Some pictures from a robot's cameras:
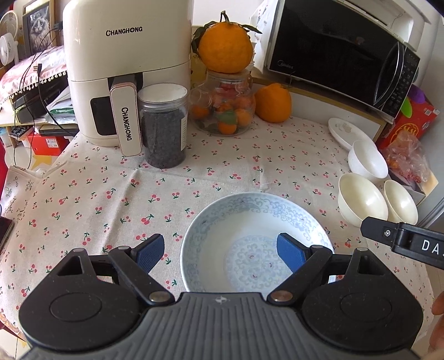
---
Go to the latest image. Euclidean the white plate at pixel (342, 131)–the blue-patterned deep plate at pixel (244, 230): 49.4 cm
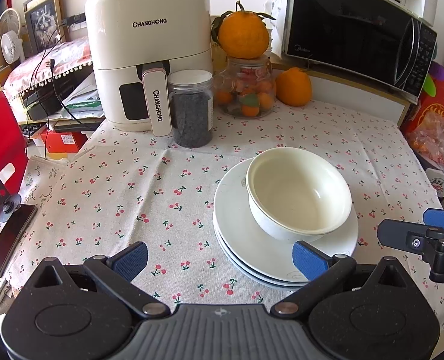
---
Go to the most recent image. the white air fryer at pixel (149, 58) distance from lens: 31.3 cm
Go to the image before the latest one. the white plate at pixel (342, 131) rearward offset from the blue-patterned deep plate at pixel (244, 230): 27.8 cm
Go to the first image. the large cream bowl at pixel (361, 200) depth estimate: 33.1 cm
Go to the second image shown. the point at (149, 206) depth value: 29.5 cm
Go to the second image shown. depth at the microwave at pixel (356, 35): 39.9 cm
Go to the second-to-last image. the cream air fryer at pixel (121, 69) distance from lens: 24.2 cm
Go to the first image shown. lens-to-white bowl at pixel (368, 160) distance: 41.4 cm
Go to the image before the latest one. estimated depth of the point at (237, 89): 36.2 cm
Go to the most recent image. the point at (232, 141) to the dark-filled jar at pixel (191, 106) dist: 10.6 cm
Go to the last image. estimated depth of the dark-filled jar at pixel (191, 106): 33.1 cm
